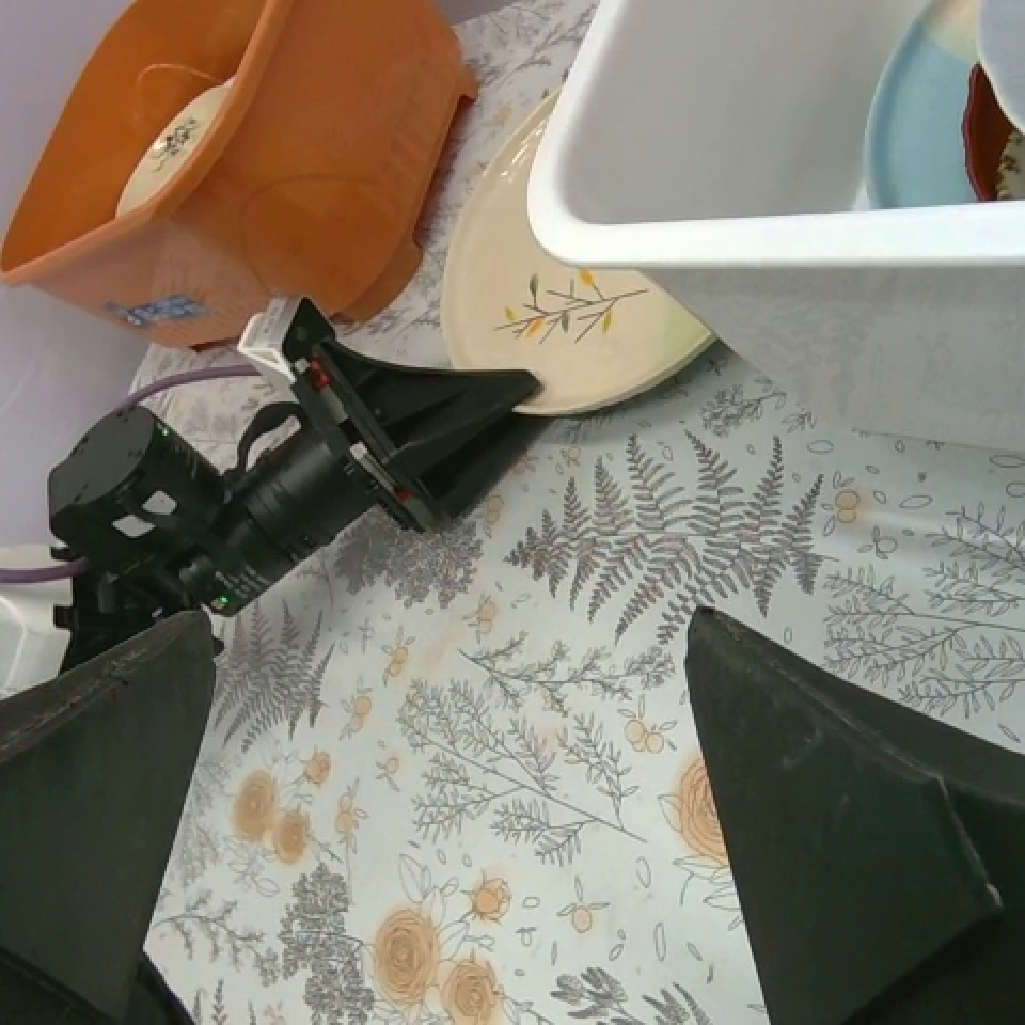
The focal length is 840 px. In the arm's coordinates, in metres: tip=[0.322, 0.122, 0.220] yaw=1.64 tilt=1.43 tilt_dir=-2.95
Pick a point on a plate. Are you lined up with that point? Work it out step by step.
Plate: pixel (601, 336)
Going straight down, the gripper lands at: (841, 807)
Error right in the image ~ -0.054 m
Error up in the image ~ 0.218 m
Image right, in the arm's axes = (cos(yaw), sin(yaw)) = (cos(1.64), sin(1.64)) = (-0.069, 0.998)
Image up, in the arm's axes = (-sin(yaw), cos(yaw)) = (-0.998, -0.069)
Move = error right * image right + error up * image up = -0.054 * (-0.069, 0.998) + 0.218 * (-0.998, -0.069) = (-0.214, -0.069) m
New position = tip + move = (0.322, 0.122) + (-0.214, -0.069) = (0.108, 0.053) m
Length of the move = sqrt((-0.214)**2 + (-0.069)**2) = 0.225 m
Lined up (within 0.02 m)? 0.225 >= 0.02, so no
